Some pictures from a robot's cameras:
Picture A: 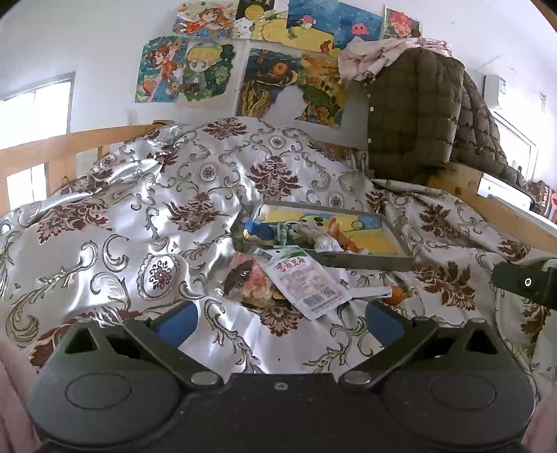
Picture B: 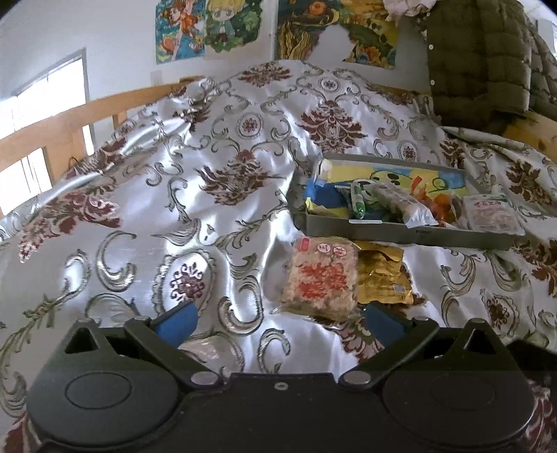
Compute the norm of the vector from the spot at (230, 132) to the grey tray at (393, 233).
They're about 42.2 cm apart.

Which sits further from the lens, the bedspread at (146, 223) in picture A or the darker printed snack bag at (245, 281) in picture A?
The bedspread, by depth.

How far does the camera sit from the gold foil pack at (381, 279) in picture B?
It's about 27.0 cm away.

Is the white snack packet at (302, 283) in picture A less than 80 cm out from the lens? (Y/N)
Y

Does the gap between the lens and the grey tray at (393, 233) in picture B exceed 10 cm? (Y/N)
Y

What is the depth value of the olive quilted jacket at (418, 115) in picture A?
Roughly 78.2 cm.

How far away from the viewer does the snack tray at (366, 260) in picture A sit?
Approximately 49.1 cm.

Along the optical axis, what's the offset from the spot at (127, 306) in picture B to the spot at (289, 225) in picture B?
My estimate is 14.7 cm.

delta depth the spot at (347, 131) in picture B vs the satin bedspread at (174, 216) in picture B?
24.8 cm, approximately.

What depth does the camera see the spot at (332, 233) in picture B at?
It's roughly 35.4 cm from the lens.

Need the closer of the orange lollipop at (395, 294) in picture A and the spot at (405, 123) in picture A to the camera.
I'd say the orange lollipop at (395, 294) in picture A.

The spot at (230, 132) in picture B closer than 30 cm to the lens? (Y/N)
N

